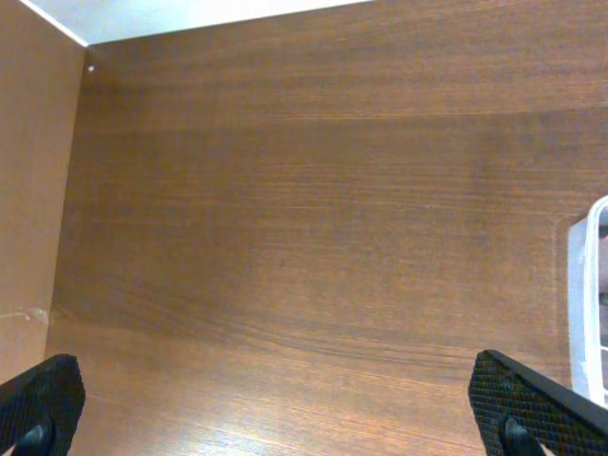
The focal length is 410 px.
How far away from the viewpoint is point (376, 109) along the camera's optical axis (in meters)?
0.48

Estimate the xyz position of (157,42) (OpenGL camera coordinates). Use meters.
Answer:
(-0.215, 0.272, -0.590)

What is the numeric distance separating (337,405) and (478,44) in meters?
0.42

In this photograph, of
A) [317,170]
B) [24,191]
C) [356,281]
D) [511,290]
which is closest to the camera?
[511,290]

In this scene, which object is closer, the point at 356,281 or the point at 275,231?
the point at 356,281

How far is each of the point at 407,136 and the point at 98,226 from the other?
439mm

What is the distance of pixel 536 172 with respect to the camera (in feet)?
1.38

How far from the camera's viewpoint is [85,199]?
0.59 metres

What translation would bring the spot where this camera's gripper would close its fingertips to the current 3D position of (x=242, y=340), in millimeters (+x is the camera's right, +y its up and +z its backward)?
(-67, -100, -393)

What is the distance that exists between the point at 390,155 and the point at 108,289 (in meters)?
0.42

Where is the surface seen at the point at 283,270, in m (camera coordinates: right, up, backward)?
(-0.025, -0.050, -0.484)

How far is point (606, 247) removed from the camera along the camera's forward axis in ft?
1.28

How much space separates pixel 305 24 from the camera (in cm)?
52.0

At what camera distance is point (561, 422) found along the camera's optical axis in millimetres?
69

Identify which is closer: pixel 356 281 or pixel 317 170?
pixel 356 281

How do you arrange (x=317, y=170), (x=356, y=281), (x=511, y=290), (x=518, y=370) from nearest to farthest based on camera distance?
(x=518, y=370) < (x=511, y=290) < (x=356, y=281) < (x=317, y=170)

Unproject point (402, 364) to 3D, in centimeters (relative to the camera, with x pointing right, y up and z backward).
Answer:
(10.1, -14.1, -43.2)

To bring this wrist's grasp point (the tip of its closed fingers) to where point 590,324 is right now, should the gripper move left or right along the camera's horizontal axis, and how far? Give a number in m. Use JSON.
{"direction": "right", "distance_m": 0.214}

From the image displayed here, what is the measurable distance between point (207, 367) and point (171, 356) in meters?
0.05

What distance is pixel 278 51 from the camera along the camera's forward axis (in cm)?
52.7

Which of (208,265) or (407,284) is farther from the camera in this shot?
(208,265)

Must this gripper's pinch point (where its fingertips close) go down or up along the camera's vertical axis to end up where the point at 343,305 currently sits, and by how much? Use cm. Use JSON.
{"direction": "down", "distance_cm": 5.2}

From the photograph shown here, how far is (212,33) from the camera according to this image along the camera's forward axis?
0.56m

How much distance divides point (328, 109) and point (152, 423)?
17.70 inches

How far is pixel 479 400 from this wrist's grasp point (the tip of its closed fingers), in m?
0.05

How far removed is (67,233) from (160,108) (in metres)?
0.23

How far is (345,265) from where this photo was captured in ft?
1.52
